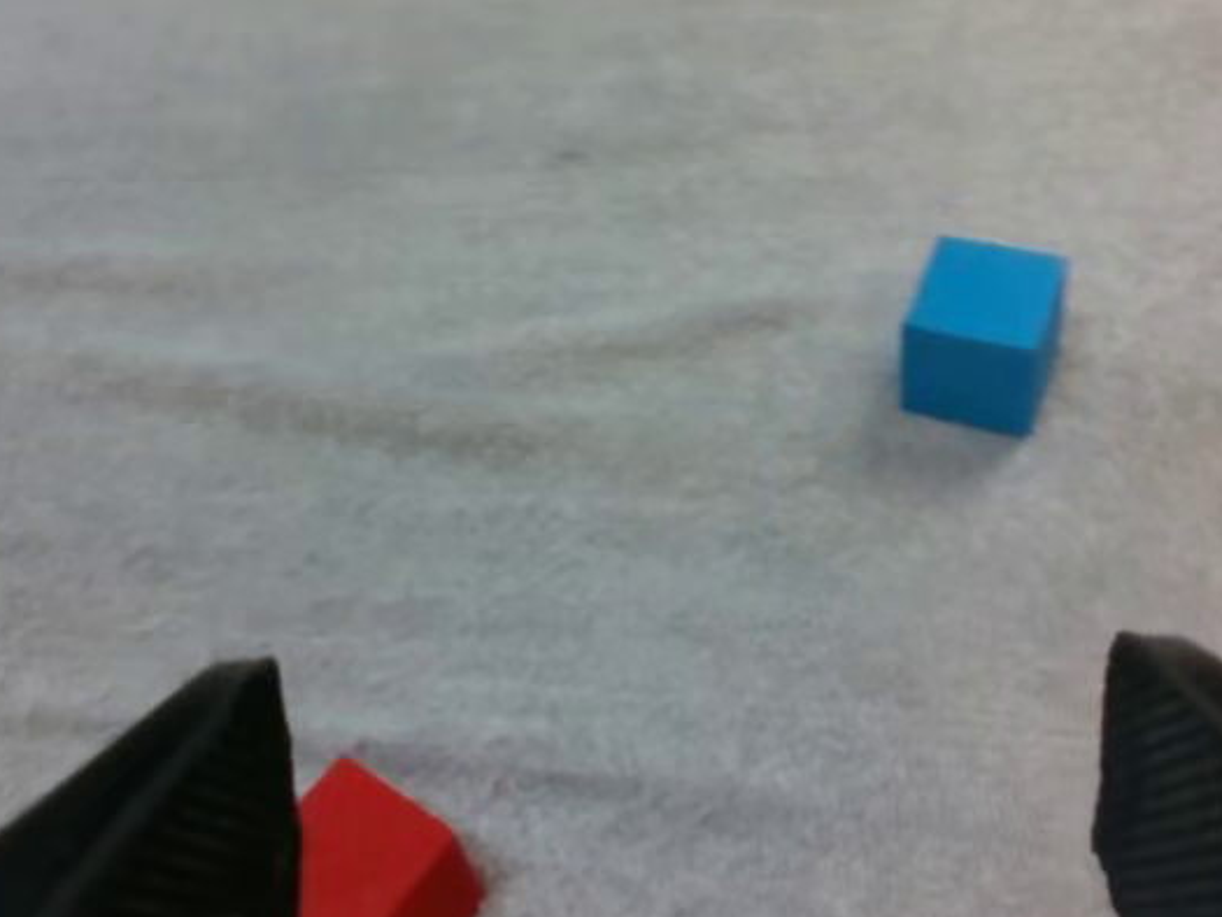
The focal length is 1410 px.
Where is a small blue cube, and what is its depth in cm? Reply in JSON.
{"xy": [981, 336], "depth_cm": 41.1}
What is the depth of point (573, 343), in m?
0.485
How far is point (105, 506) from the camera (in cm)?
46.6
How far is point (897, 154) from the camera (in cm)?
52.3
